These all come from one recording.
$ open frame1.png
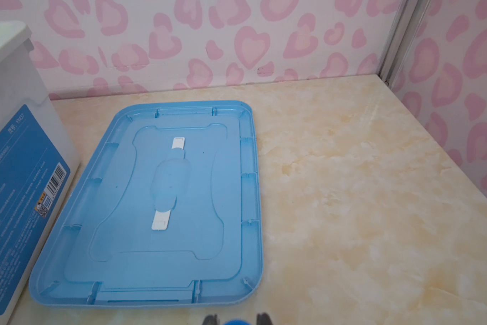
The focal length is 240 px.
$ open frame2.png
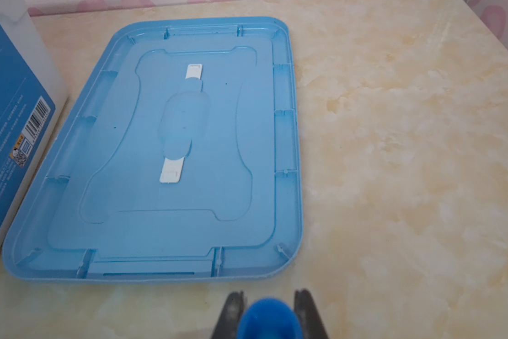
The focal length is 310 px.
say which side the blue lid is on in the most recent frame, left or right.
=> left
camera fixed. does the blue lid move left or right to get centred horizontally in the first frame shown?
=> right
